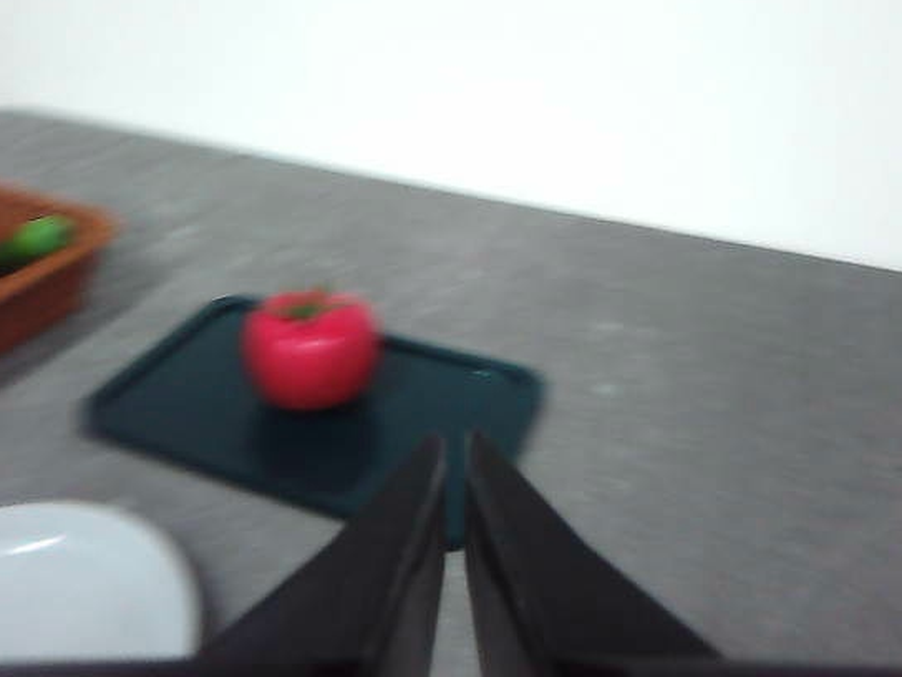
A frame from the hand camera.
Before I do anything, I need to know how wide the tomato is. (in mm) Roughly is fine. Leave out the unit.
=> 84
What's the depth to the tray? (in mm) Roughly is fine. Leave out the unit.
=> 482
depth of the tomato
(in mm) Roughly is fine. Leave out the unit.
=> 443
